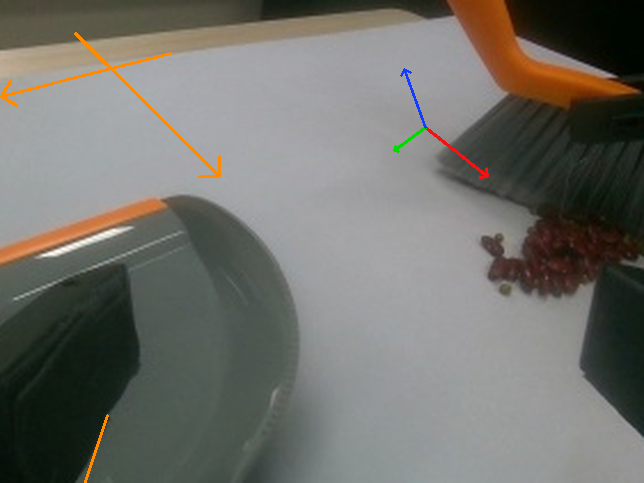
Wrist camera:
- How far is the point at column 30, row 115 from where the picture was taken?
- 292 mm.
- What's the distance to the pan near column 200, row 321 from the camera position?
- 194 mm.
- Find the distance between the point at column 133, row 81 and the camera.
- 348 mm.
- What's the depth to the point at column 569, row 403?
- 195 mm.
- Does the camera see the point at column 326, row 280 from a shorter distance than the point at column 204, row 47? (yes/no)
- Yes.
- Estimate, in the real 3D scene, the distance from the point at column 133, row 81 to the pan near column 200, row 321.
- 227 mm.
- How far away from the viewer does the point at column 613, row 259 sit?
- 273 mm.
